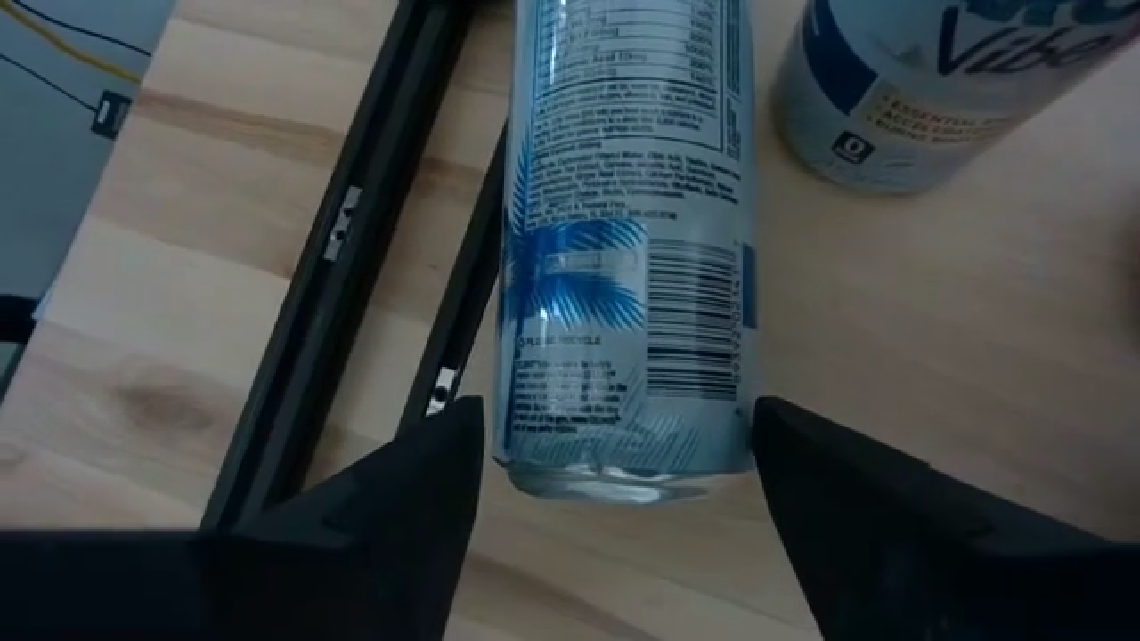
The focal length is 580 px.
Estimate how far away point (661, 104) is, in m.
0.11
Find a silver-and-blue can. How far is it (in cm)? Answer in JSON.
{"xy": [624, 267], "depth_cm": 10.4}
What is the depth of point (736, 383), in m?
0.11
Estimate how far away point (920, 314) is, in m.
0.15
